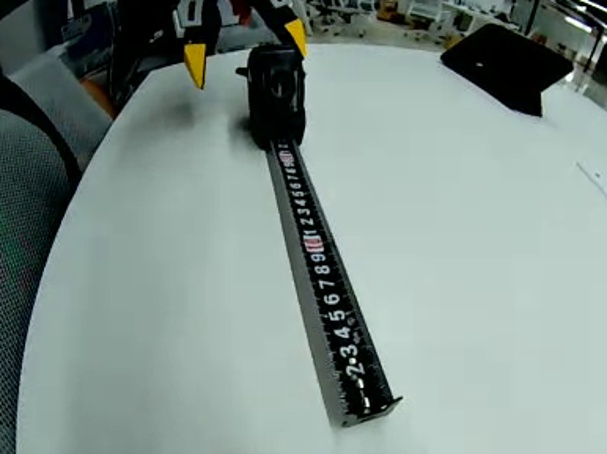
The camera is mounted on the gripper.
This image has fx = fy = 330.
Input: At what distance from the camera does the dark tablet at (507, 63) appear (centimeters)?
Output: 44.5
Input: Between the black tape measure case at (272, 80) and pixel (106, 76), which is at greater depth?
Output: pixel (106, 76)
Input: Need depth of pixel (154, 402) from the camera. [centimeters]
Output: 13.8
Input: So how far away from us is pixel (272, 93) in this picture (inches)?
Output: 10.4
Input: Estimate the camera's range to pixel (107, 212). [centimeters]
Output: 24.0
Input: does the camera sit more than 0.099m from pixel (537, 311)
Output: yep
